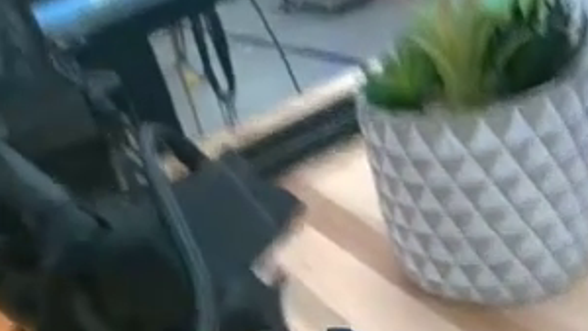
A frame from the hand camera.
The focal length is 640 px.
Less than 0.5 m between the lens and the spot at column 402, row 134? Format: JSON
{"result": true}
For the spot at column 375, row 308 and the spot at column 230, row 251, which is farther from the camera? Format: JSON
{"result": "spot at column 375, row 308"}
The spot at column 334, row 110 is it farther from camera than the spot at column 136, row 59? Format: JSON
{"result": false}
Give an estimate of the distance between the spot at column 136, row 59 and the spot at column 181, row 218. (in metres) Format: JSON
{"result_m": 0.835}
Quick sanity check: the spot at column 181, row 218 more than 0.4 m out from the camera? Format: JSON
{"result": false}
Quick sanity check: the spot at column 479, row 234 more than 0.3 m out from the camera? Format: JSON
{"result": true}
